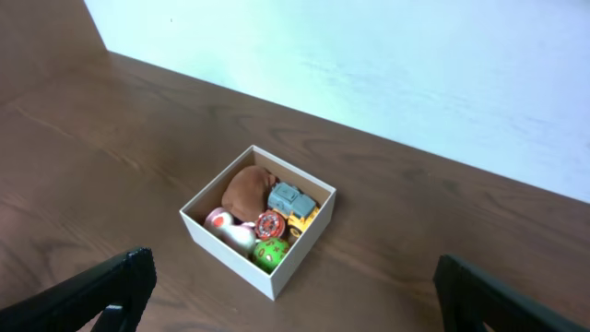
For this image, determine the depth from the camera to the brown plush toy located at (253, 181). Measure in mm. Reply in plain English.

That's 539mm.

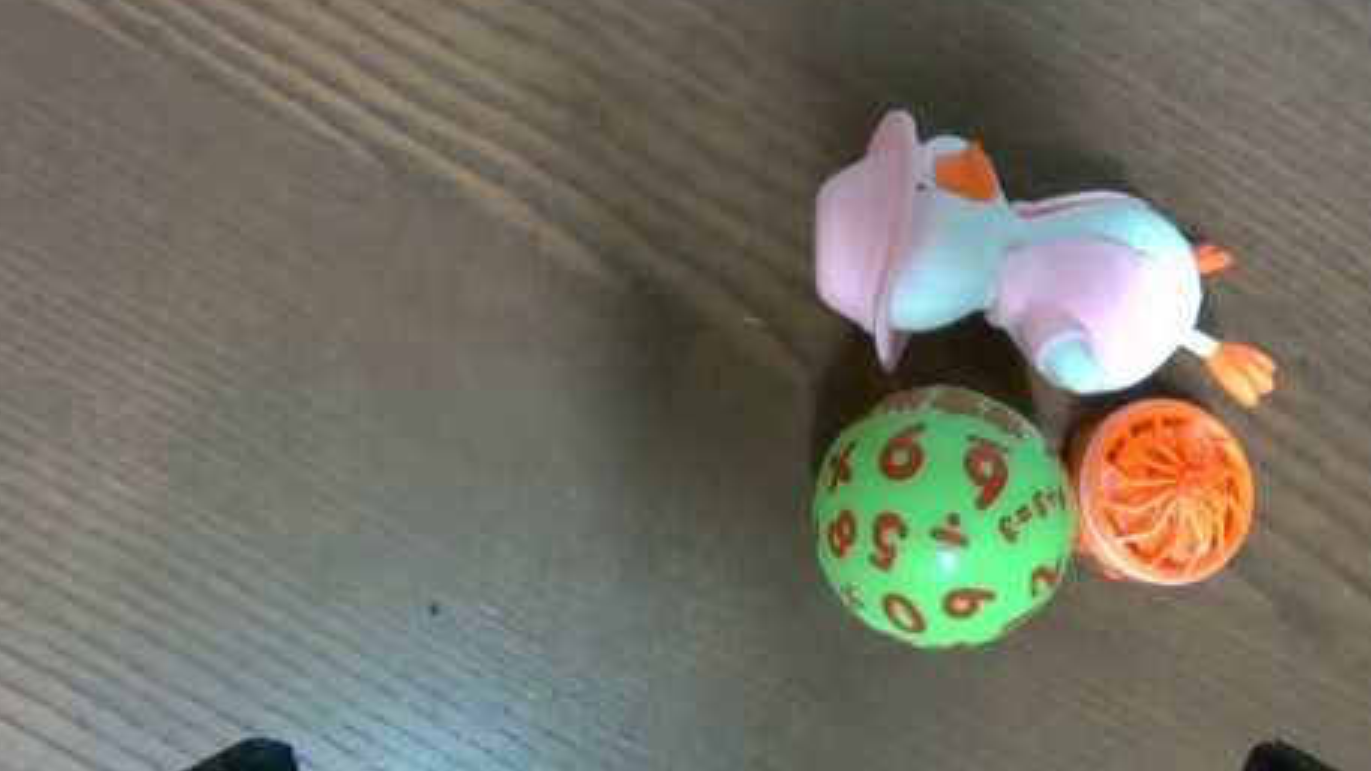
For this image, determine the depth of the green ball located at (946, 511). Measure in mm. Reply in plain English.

That's 220mm.

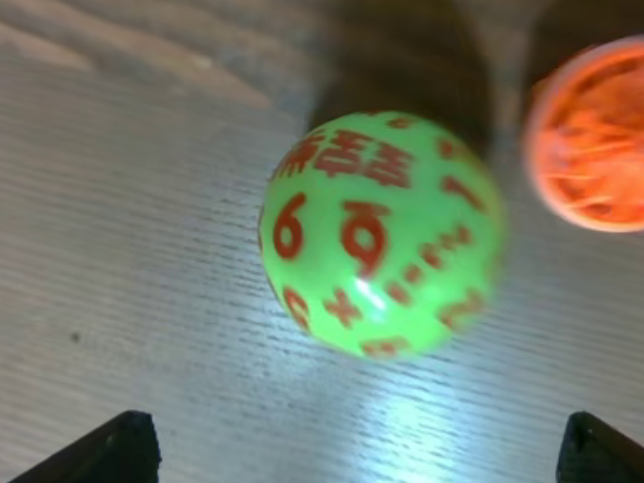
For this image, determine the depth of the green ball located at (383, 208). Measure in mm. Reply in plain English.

That's 120mm.

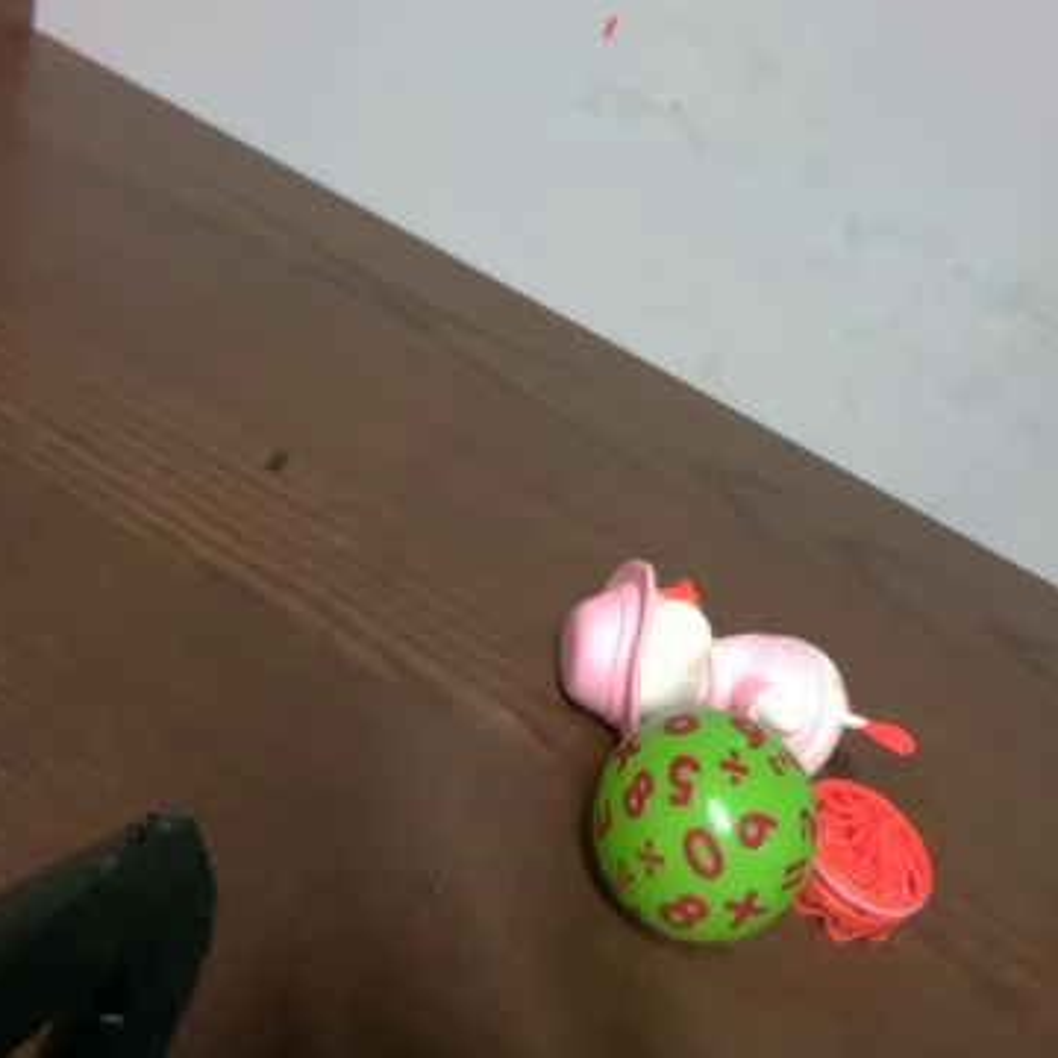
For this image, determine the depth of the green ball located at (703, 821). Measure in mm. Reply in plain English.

That's 252mm.

